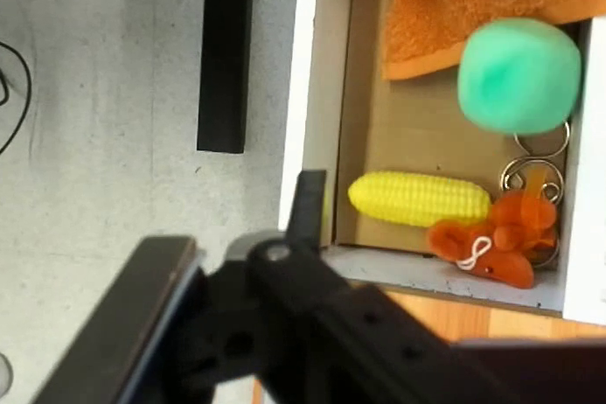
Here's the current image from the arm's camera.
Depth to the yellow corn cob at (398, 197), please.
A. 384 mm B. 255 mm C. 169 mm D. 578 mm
A
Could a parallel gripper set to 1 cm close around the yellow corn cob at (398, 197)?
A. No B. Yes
A
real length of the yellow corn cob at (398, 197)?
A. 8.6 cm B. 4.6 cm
A
